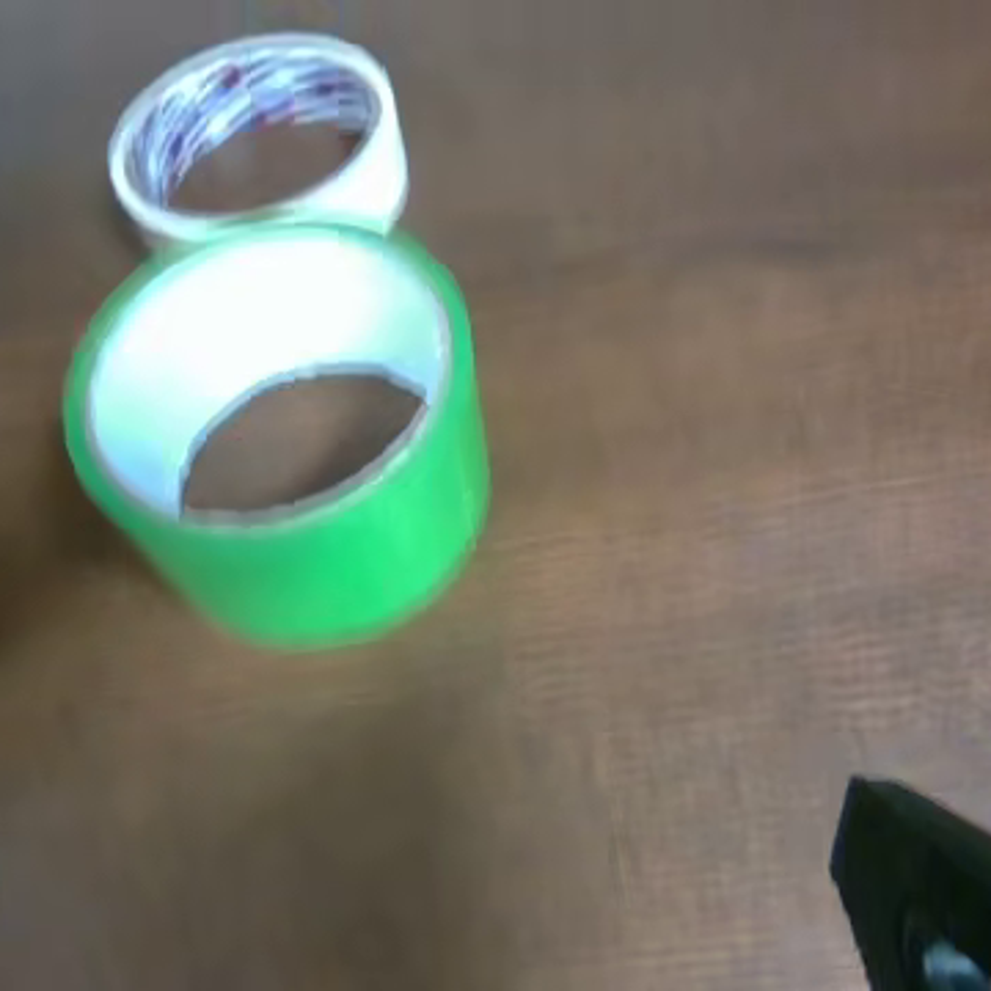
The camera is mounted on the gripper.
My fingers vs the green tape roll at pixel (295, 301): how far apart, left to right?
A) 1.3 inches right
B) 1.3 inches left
B)
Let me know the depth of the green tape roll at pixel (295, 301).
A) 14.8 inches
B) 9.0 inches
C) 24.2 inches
B)
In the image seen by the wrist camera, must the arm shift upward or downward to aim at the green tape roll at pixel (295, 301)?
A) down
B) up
B)
